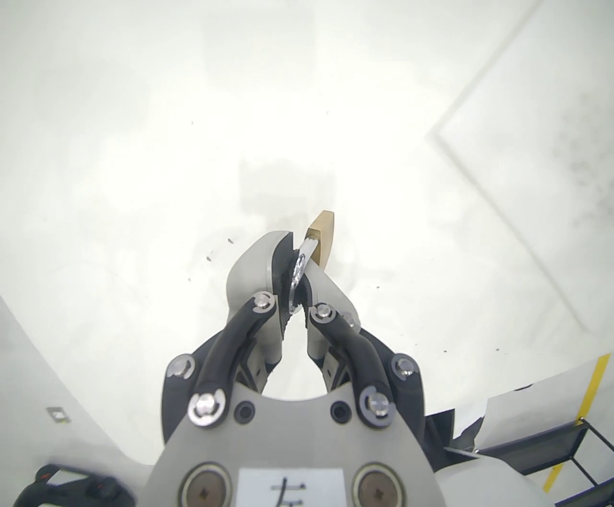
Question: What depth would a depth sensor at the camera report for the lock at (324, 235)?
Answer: 123 millimetres.

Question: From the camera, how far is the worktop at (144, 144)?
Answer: 150 millimetres.

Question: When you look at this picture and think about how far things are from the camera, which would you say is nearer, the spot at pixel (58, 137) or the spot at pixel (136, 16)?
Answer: The spot at pixel (136, 16).

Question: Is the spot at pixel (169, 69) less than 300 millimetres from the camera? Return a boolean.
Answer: True

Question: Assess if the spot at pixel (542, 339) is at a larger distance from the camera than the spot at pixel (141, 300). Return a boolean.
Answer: True

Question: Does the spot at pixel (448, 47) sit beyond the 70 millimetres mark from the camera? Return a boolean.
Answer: True

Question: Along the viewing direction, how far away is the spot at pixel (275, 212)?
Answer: 170 millimetres.

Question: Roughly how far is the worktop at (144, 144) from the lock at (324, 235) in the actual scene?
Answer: 137 millimetres.

